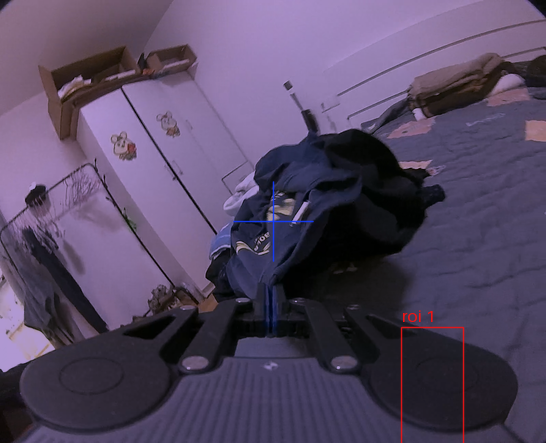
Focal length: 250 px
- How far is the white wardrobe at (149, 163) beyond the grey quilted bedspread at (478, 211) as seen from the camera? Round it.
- 1.4 metres
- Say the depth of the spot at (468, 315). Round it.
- 0.2 metres
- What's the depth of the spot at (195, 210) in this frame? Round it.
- 2.0 metres
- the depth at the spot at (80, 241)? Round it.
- 1.7 metres
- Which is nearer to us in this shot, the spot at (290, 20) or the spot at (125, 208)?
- the spot at (290, 20)
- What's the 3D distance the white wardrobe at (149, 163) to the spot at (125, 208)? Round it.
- 0.4 metres
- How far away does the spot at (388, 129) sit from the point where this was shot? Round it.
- 1.2 metres
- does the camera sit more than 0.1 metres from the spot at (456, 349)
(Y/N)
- N
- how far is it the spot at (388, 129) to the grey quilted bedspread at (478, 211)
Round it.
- 1.0 metres
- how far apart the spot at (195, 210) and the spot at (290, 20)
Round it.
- 1.7 metres
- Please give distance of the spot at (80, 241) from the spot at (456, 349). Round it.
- 2.3 metres
